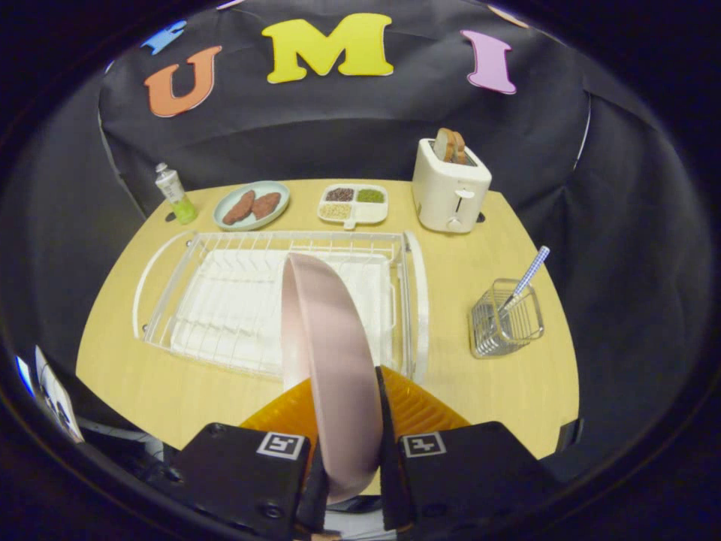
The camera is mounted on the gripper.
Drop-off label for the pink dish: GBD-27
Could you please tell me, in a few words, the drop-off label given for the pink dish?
GBD-27
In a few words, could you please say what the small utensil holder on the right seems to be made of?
Metal wire
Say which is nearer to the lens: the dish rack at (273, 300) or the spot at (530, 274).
The spot at (530, 274)
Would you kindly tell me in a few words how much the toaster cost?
Can't tell from the photo
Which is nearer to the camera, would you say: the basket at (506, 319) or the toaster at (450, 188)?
The basket
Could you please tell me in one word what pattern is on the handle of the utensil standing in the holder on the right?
Checkered
